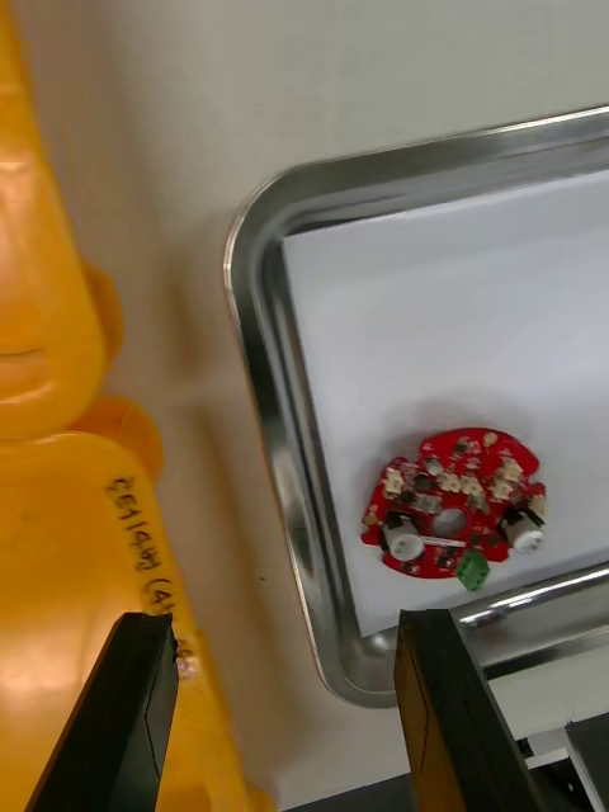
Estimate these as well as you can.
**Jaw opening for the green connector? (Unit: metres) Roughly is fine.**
0.02

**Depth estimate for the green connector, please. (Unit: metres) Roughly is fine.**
0.25

